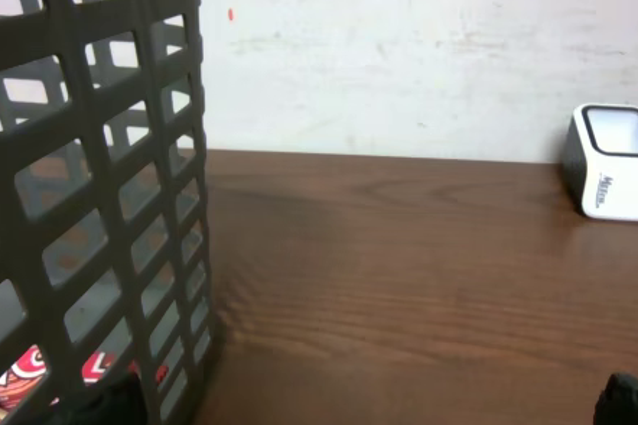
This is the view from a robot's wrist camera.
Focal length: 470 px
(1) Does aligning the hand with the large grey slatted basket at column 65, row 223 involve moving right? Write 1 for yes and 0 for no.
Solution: 0
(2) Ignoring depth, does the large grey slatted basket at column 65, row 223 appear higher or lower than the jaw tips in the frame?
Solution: higher
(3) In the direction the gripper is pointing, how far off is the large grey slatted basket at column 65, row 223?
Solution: 5.1 centimetres
